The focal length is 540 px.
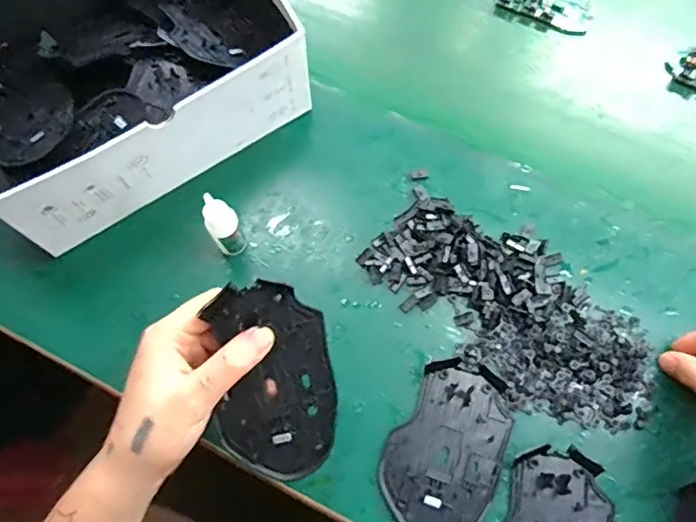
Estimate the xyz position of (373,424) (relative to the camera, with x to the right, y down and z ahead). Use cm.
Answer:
(1.7, 11.2, 37.0)

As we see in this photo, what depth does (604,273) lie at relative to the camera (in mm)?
406

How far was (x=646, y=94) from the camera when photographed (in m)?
0.481

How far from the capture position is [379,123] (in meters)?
0.460

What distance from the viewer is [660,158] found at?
45.0 centimetres

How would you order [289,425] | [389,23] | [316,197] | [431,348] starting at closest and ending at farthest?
1. [289,425]
2. [431,348]
3. [316,197]
4. [389,23]

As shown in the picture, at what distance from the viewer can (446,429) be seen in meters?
0.366

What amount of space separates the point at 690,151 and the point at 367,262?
0.295 meters

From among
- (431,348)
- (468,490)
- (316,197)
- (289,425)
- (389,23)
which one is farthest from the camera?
(389,23)

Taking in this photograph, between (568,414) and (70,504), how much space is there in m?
0.320

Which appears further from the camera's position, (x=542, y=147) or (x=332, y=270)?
(x=542, y=147)

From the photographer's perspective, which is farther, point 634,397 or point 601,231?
point 601,231

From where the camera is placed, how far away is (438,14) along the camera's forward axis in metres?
0.512

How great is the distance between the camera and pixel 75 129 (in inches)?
16.52

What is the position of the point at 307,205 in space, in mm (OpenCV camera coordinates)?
(-32, -44, 427)

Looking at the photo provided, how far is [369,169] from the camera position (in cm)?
44.1

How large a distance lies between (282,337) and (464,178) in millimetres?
210

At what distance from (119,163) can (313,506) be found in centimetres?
26.3

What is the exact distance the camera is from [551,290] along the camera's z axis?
39.5 cm

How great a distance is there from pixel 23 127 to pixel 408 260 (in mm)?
329

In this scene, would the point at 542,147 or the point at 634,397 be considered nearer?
the point at 634,397

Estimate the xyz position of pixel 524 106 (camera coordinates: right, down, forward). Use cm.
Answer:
(15.4, -13.5, 47.0)

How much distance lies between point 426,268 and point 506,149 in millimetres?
132
